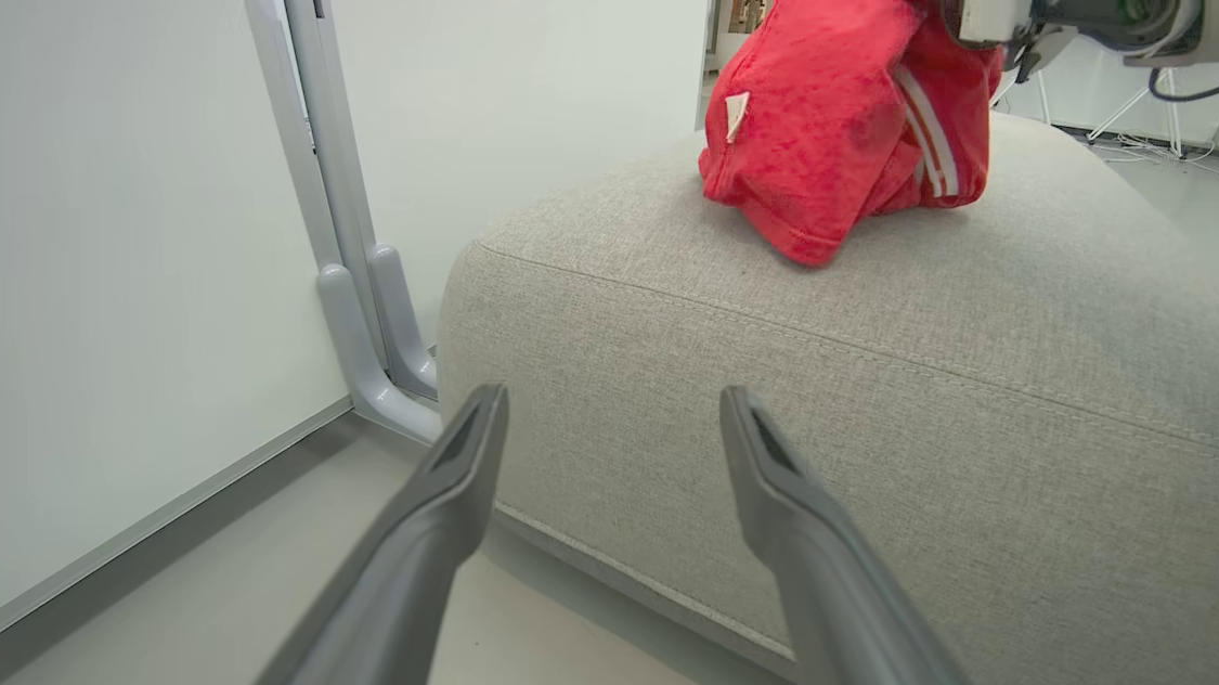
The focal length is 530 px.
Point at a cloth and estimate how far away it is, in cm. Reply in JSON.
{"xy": [845, 123], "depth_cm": 26.4}
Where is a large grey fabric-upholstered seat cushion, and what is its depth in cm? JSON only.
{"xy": [1019, 380], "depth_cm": 24.1}
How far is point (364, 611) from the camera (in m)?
0.060
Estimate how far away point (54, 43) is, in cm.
32.9
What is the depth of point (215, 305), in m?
0.473
